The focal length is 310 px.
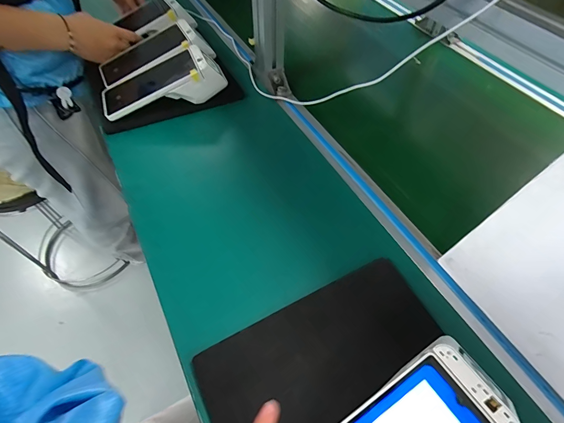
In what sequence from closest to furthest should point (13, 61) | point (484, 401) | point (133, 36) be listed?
point (484, 401), point (13, 61), point (133, 36)

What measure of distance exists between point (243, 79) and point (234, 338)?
46.7 cm

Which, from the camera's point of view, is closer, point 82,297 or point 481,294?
point 481,294

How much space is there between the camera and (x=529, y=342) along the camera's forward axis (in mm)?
332

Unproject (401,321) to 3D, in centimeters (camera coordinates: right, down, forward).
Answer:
(13.2, 12.1, 34.7)

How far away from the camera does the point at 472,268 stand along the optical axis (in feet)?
1.206

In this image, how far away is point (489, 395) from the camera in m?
0.252

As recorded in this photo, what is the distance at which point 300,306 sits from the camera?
14.00 inches

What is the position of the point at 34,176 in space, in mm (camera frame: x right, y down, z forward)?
(-496, -71, 631)

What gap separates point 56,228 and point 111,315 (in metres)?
0.427

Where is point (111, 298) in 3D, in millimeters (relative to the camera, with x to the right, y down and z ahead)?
(-642, 326, 1179)

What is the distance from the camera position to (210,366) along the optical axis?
31.2 centimetres

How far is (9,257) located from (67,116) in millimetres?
745

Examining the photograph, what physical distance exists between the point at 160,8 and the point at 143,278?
34.69 inches

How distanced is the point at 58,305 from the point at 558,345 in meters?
1.411

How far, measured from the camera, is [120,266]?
1160 mm

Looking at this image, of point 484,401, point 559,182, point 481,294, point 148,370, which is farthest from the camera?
point 148,370

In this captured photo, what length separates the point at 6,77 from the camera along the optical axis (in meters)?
0.504

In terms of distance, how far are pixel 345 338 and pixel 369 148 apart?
0.771 meters

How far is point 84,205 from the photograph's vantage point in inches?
30.53

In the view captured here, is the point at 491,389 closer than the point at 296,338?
Yes

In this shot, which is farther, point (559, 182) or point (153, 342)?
point (153, 342)

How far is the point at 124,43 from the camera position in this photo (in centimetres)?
61.7
